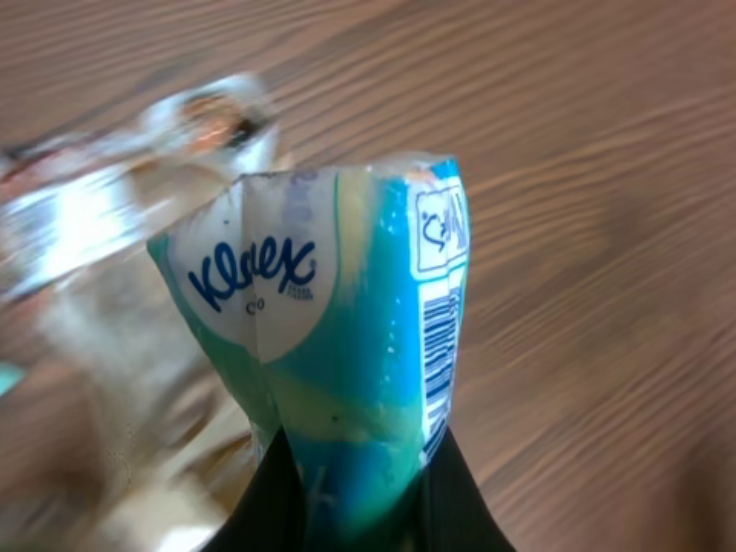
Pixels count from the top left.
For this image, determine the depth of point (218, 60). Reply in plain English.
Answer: Estimated at 0.263 m.
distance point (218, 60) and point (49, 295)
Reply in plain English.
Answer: Somewhere around 0.148 m.
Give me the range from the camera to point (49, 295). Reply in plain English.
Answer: Looks like 0.211 m.
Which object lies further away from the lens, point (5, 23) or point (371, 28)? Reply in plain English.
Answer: Point (371, 28) is the more distant one.
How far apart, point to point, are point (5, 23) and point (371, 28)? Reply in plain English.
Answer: approx 0.190 m
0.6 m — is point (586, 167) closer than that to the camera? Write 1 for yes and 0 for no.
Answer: 1
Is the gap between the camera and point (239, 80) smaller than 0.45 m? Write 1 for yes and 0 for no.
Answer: 1
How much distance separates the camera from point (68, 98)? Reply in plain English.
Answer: 0.239 m.
